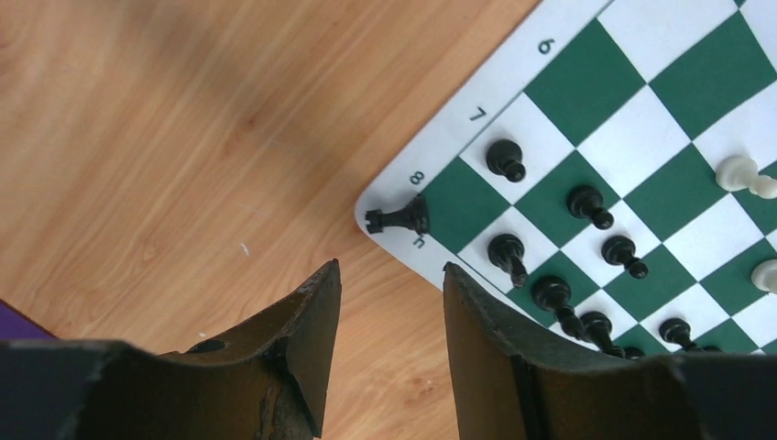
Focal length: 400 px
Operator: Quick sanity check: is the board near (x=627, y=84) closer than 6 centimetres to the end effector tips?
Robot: no
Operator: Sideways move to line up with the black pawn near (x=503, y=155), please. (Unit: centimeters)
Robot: 4.7 centimetres right
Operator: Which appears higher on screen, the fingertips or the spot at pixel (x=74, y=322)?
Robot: the fingertips
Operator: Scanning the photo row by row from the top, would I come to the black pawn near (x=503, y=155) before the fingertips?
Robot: yes
